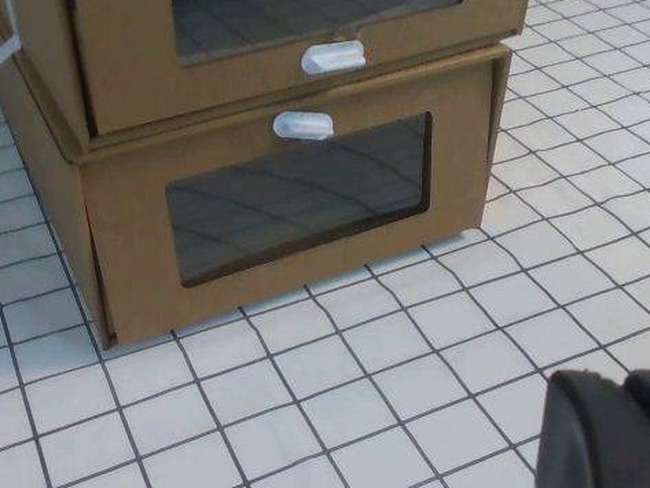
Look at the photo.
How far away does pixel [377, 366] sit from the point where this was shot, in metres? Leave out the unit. 0.489
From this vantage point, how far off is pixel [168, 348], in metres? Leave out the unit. 0.494
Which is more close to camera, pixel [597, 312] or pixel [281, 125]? pixel [281, 125]
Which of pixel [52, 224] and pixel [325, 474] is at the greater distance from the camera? pixel [52, 224]
